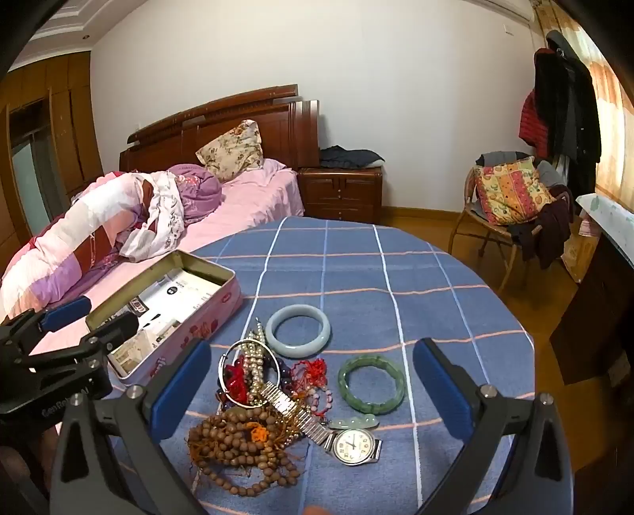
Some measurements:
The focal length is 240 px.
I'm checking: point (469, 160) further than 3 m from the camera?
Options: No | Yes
No
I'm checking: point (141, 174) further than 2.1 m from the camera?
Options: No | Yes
No
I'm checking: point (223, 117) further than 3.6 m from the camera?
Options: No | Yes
No
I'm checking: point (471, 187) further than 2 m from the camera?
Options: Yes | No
No
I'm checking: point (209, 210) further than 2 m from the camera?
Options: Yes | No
No
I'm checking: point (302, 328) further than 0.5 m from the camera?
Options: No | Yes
No
